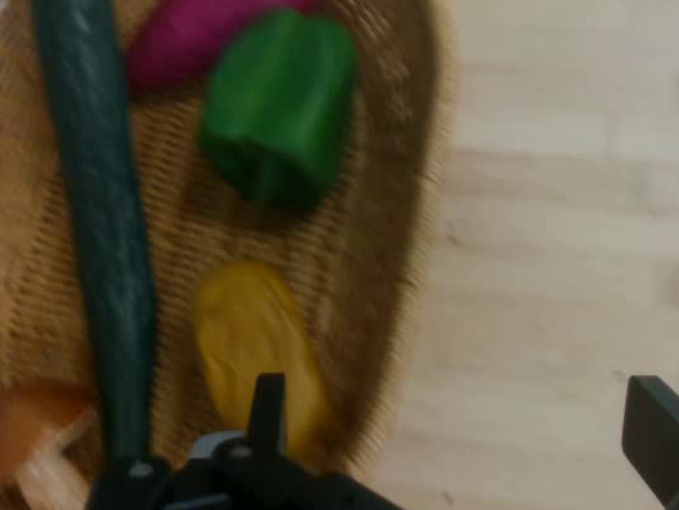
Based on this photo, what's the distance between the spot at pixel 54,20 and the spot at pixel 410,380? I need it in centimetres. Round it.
24
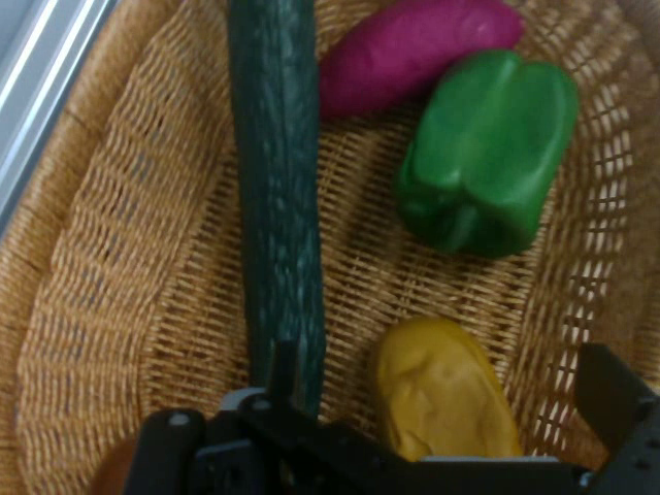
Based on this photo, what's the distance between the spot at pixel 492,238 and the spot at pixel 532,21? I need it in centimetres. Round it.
11
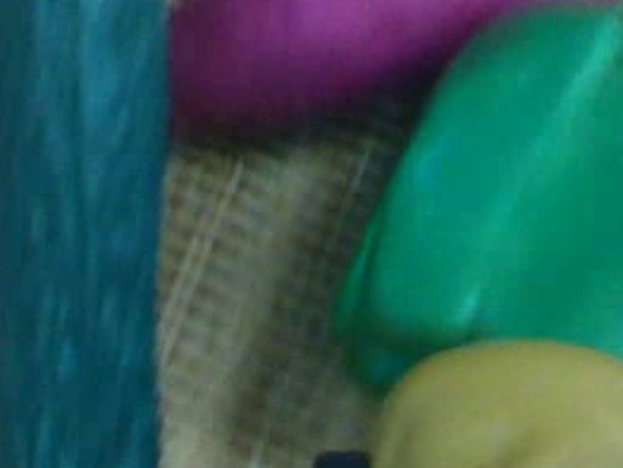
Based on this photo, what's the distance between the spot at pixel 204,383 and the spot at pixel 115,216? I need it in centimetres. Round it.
6
